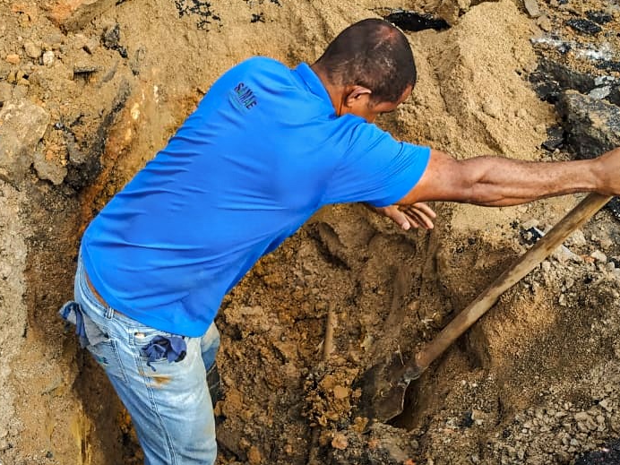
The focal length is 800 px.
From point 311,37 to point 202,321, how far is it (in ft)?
5.27

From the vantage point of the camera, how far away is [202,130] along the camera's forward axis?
2.39 m

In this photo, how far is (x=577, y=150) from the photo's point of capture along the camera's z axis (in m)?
3.28

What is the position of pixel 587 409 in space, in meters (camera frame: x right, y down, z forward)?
(0.87, 0.55, 2.58)

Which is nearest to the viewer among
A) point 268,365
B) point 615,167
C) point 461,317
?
point 615,167

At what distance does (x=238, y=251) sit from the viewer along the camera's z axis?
2.46 meters

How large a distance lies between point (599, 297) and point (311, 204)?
43.9 inches

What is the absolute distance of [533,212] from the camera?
3.10 m

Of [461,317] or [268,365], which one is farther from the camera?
[268,365]

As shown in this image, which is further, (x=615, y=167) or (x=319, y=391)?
(x=319, y=391)

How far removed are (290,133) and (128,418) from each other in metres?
1.87

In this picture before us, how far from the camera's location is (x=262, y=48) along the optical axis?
147 inches

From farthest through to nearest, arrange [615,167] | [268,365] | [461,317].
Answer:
1. [268,365]
2. [461,317]
3. [615,167]

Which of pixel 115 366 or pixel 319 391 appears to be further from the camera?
pixel 319 391

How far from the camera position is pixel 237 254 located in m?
2.47

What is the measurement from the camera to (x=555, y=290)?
288 cm

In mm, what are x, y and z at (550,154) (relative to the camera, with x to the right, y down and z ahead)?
(981, -321, 3281)

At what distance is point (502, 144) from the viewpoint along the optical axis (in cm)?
325

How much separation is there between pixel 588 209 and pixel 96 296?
161 cm

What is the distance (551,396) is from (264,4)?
219cm

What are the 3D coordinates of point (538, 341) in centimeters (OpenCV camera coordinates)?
(80, 38, 287)

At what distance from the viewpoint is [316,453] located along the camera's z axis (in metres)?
3.19

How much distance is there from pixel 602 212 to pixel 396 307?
3.01ft
